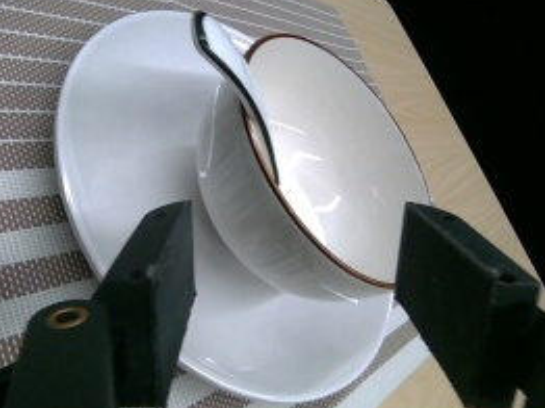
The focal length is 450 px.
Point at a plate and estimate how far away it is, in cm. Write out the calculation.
Pixel: (281, 346)
Opposite edges: (77, 54), (324, 395)
Size in pixels = sqrt((324 - 77)^2 + (395 - 54)^2) = 421 px
Real size ≈ 17.3 cm
Distance = focal length * real size / size in pixels = 450 * 17.3 / 421 = 18.5 cm
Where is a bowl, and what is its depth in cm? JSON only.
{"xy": [310, 175], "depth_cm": 22.5}
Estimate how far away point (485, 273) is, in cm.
7.3
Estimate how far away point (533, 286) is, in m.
0.070
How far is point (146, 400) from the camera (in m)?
0.076
